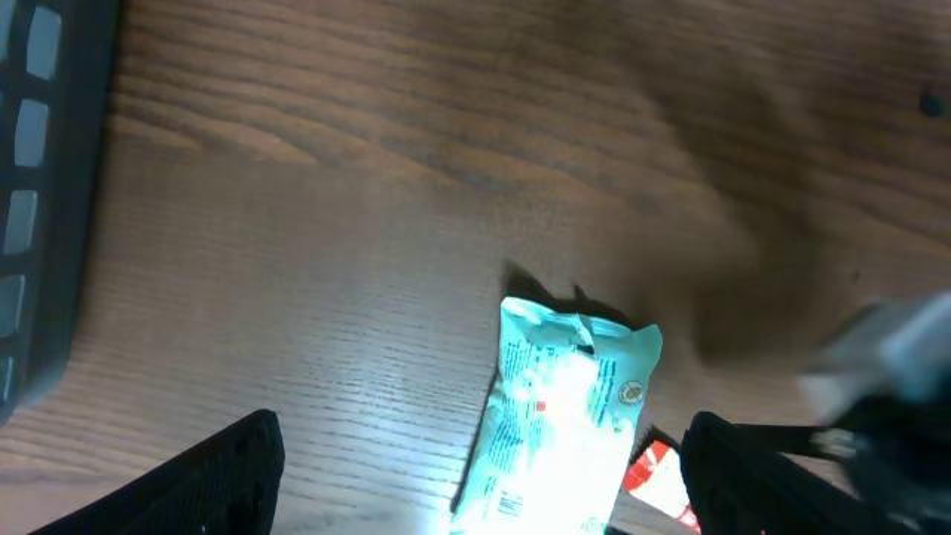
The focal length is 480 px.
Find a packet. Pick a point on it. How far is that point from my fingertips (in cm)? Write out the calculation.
Where the fingertips would meet: pixel (474, 438), depth ≈ 9.5 cm
Packet: pixel (565, 409), depth ≈ 23.4 cm
Ahead = object depth − fingertip depth = 23.4 − 9.5 = 13.9 cm
Right of the fingertips ≈ 4.3 cm
Down from the fingertips ≈ 3.5 cm
Distance = √(ahead² + right² + down²) = √(13.9² + 4.3² + 3.5²) = 15.0 cm
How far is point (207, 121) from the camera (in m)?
0.245
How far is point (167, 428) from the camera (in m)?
0.259
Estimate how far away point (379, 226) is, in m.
0.251
